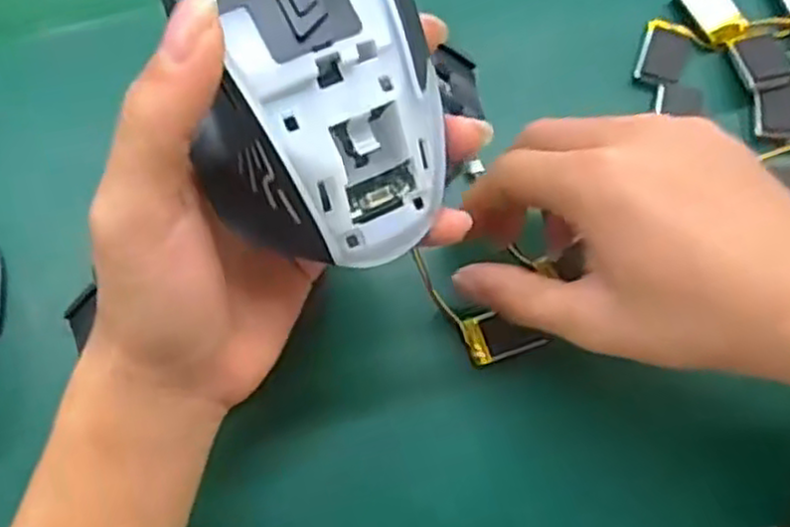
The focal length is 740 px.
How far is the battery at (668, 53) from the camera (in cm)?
34.3
